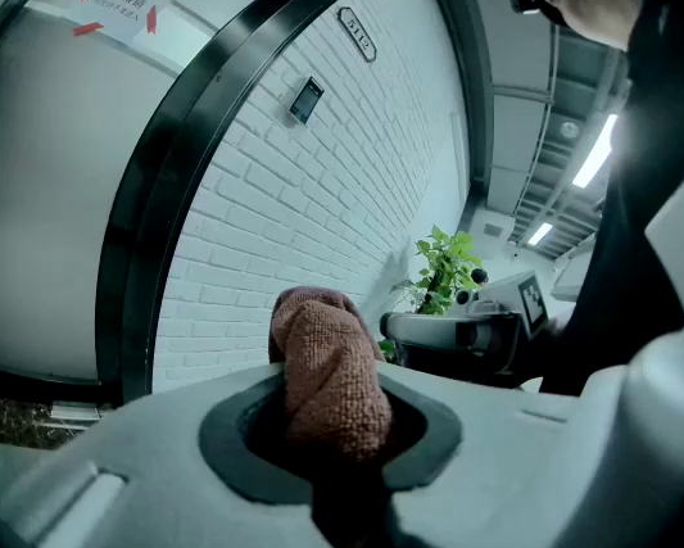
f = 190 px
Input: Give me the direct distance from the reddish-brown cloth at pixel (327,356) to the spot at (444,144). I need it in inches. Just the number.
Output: 81.6
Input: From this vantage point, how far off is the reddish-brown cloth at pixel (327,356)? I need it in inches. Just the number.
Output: 3.0
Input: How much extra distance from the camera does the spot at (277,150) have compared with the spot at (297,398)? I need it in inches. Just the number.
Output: 16.8
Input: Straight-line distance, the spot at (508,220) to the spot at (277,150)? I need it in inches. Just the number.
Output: 166.5
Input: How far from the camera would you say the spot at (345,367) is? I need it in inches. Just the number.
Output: 2.7
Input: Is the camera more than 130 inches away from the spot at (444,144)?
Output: Nope
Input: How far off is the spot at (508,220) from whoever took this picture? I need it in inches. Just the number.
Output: 117.6
